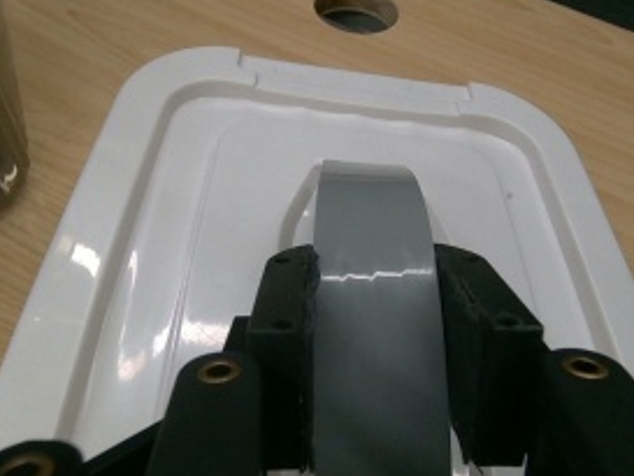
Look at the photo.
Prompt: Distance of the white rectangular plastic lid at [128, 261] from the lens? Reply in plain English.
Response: Looking through the camera, the white rectangular plastic lid at [128, 261] is about 19.4 cm away.

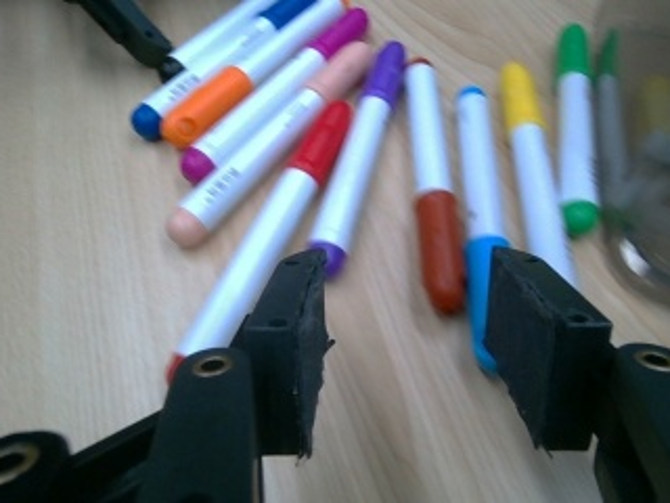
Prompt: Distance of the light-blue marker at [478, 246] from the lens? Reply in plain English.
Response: Looking through the camera, the light-blue marker at [478, 246] is about 15.9 cm away.

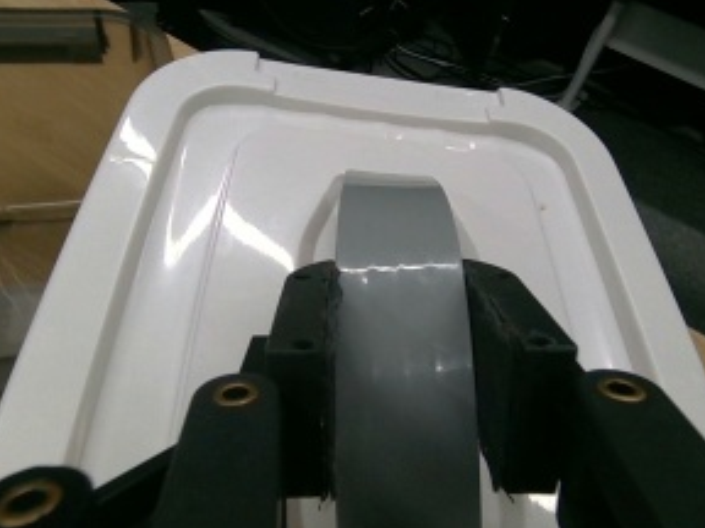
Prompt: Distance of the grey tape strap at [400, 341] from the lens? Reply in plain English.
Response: Looking through the camera, the grey tape strap at [400, 341] is about 8.9 cm away.

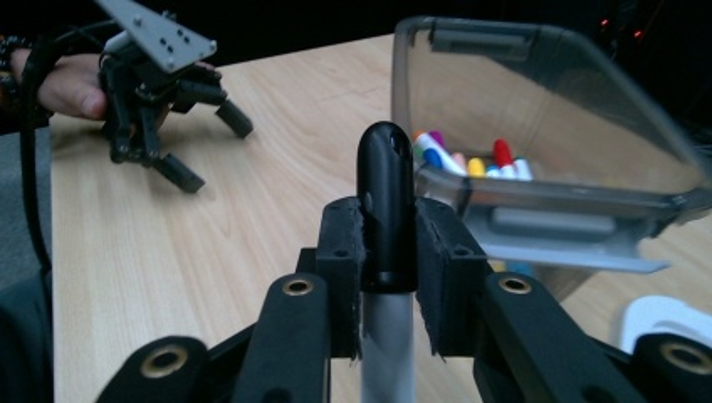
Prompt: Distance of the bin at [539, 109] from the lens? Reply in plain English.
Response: Looking through the camera, the bin at [539, 109] is about 35.0 cm away.

